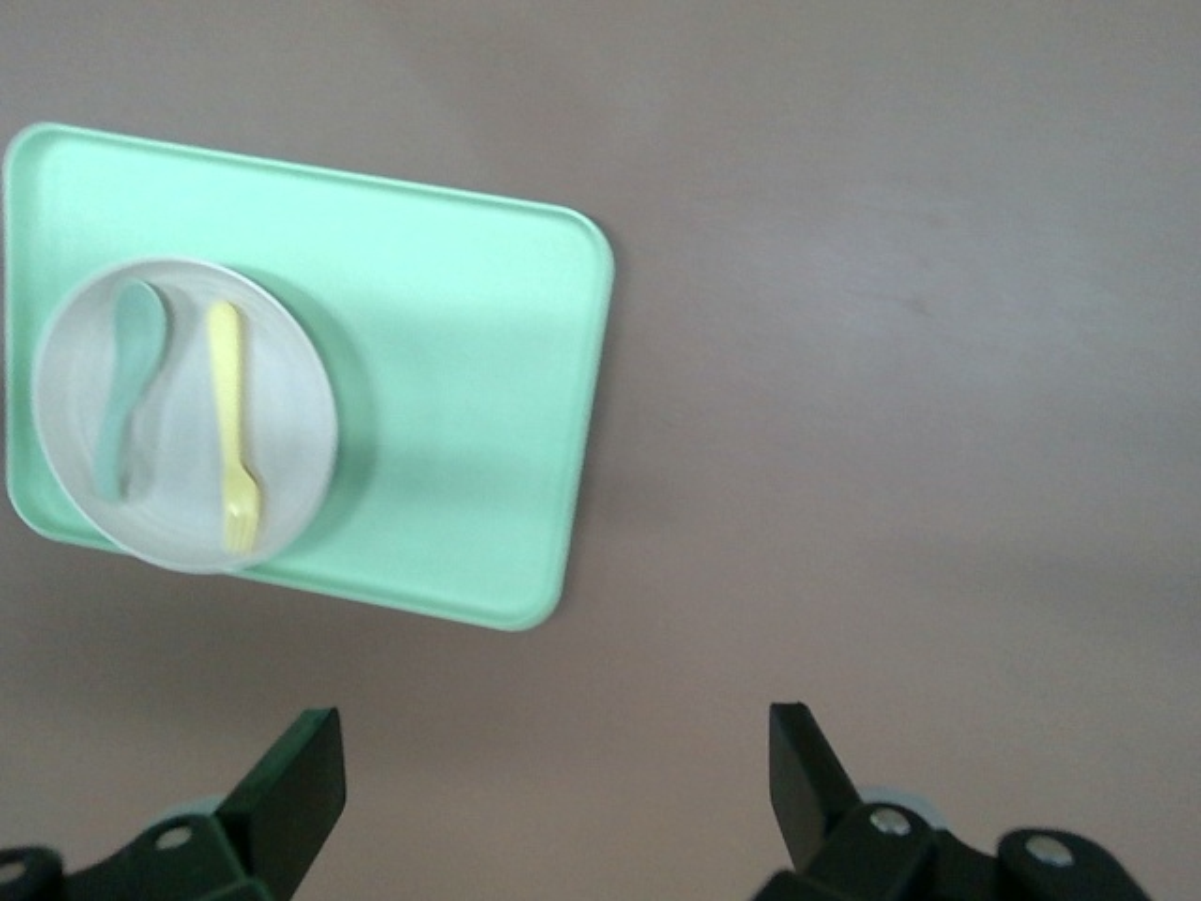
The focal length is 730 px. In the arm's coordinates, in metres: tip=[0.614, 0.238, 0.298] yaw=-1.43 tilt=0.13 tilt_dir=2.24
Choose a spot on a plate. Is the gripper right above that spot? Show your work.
Plate: at (164, 520)
Spot straight below the gripper: (637, 463)
Offset right in the picture: about -0.312 m
Offset up in the picture: about -0.039 m
Picture right, in the arm's axes = (cos(yaw), sin(yaw)) = (cos(-1.43), sin(-1.43)) = (0.140, -0.990)
Picture up, in the arm's axes = (-sin(yaw), cos(yaw)) = (0.990, 0.140)
Move = offset right * picture right + offset up * picture up = -0.312 * (0.140, -0.990) + (-0.039) * (0.990, 0.140) = (-0.082, 0.303) m
Goal = tip + move = (0.614, 0.238) + (-0.082, 0.303) = (0.532, 0.541) m
Length of the move = sqrt((-0.082)^2 + 0.303^2) = 0.314 m
Lined up (within 0.02 m)? 0.314 >= 0.02, so no
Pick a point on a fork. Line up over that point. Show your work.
Fork: at (239, 488)
Spot straight below the gripper: (637, 463)
Offset right in the picture: about -0.256 m
Offset up in the picture: about -0.016 m
Picture right, in the arm's axes = (cos(yaw), sin(yaw)) = (cos(-1.43), sin(-1.43)) = (0.140, -0.990)
Picture up, in the arm's axes = (-sin(yaw), cos(yaw)) = (0.990, 0.140)
Move = offset right * picture right + offset up * picture up = -0.256 * (0.140, -0.990) + (-0.016) * (0.990, 0.140) = (-0.052, 0.251) m
Goal = tip + move = (0.614, 0.238) + (-0.052, 0.251) = (0.562, 0.489) m
Length of the move = sqrt((-0.052)^2 + 0.251^2) = 0.256 m
Lined up before the move (within 0.02 m)? 0.256 >= 0.02, so no
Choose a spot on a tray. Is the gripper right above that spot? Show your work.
Tray: at (453, 308)
Spot straight below the gripper: (637, 463)
Offset right in the picture: about -0.112 m
Offset up in the picture: about 0.096 m
Picture right, in the arm's axes = (cos(yaw), sin(yaw)) = (cos(-1.43), sin(-1.43)) = (0.140, -0.990)
Picture up, in the arm's axes = (-sin(yaw), cos(yaw)) = (0.990, 0.140)
Move = offset right * picture right + offset up * picture up = -0.112 * (0.140, -0.990) + 0.096 * (0.990, 0.140) = (0.079, 0.124) m
Goal = tip + move = (0.614, 0.238) + (0.079, 0.124) = (0.693, 0.362) m
Length of the move = sqrt(0.079^2 + 0.124^2) = 0.147 m
Lined up (within 0.02 m)? 0.147 >= 0.02, so no
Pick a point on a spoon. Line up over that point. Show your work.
Spoon: at (139, 318)
Spot straight below the gripper: (637, 463)
Offset right in the picture: about -0.304 m
Offset up in the picture: about 0.093 m
Picture right, in the arm's axes = (cos(yaw), sin(yaw)) = (cos(-1.43), sin(-1.43)) = (0.140, -0.990)
Picture up, in the arm's axes = (-sin(yaw), cos(yaw)) = (0.990, 0.140)
Move = offset right * picture right + offset up * picture up = -0.304 * (0.140, -0.990) + 0.093 * (0.990, 0.140) = (0.050, 0.314) m
Goal = tip + move = (0.614, 0.238) + (0.050, 0.314) = (0.664, 0.552) m
Length of the move = sqrt(0.050^2 + 0.314^2) = 0.318 m
Lined up before the move (within 0.02 m)? 0.318 >= 0.02, so no
